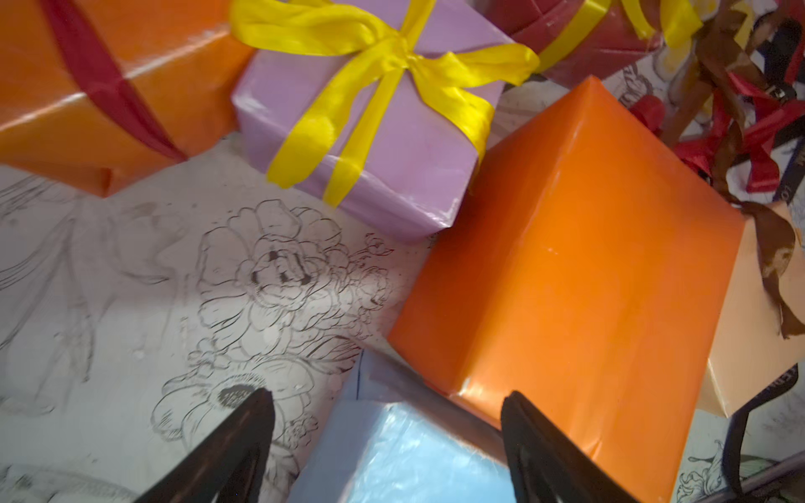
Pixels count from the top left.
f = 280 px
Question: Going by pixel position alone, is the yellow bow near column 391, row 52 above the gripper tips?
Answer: Yes.

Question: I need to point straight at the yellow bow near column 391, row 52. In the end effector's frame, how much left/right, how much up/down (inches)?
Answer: To center the yellow bow near column 391, row 52 on the tool axis, the gripper moves 0.1 inches to the right and 4.2 inches up.

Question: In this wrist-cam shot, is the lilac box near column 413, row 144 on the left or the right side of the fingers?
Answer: It's right for the lilac box near column 413, row 144.

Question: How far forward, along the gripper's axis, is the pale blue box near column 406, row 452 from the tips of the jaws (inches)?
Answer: It's 0.8 inches.

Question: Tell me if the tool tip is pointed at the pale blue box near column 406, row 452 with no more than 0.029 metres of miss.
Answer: no

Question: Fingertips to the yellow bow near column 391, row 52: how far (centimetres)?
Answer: Around 15.5 centimetres to the yellow bow near column 391, row 52.

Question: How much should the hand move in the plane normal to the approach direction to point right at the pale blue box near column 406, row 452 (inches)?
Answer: Move 0.3 inches to the right and 2.5 inches down.

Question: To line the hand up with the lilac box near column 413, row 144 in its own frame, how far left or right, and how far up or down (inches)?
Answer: The alignment correction needed for the lilac box near column 413, row 144 in the gripper's frame is 0.5 inches to the right and 2.5 inches up.

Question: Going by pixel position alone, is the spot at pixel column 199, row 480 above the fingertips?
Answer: No.

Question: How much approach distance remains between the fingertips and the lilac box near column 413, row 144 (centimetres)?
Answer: Approx. 10.3 centimetres.

